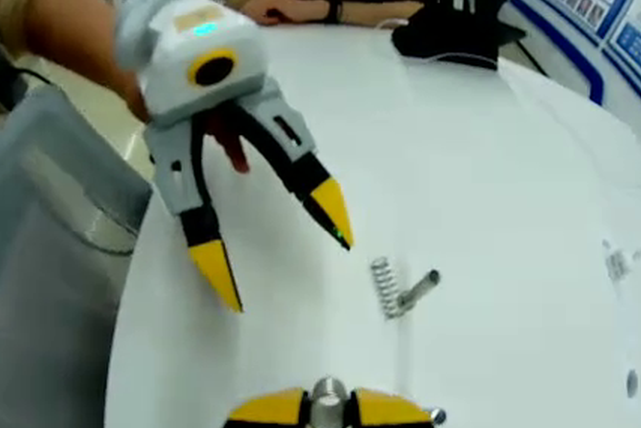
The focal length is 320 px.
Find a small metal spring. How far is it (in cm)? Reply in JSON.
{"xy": [383, 277], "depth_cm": 27.0}
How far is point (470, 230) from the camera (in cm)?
31.0
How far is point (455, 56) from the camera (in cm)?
48.0
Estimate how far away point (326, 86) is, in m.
0.393
